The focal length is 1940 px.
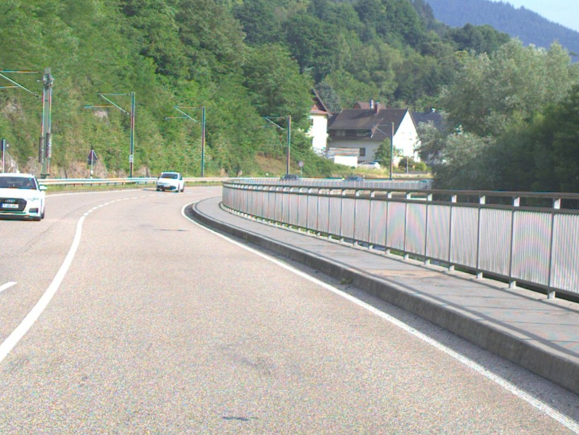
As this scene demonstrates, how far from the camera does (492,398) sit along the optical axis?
12.7 meters

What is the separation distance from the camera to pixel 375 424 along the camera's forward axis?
11356 millimetres

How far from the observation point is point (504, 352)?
52.1ft

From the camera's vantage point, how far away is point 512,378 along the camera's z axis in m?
14.0

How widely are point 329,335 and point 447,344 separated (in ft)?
4.17

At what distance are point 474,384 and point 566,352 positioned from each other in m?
1.42

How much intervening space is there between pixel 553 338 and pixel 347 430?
449 cm

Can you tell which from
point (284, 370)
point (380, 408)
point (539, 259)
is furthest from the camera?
point (539, 259)

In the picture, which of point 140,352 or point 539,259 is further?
point 539,259

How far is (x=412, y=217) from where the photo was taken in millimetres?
34828

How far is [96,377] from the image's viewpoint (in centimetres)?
1355

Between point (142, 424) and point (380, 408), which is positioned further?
point (380, 408)

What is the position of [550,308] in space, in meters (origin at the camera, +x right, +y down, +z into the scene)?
(2.47, 0.85, 18.48)

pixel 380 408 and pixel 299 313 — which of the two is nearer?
pixel 380 408

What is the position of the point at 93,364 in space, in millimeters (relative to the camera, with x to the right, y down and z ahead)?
(-1449, 1085, 14370)

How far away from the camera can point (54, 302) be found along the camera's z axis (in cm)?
2054

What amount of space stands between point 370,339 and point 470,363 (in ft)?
7.15

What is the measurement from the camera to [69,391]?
12715mm

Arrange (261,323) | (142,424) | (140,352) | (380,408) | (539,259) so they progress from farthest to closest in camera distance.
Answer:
(539,259), (261,323), (140,352), (380,408), (142,424)

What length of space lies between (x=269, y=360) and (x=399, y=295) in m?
7.77

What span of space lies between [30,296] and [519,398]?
9.64 metres

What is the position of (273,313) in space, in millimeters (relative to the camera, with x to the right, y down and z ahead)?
(-157, 957, 19570)

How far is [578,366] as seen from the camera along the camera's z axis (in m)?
14.3
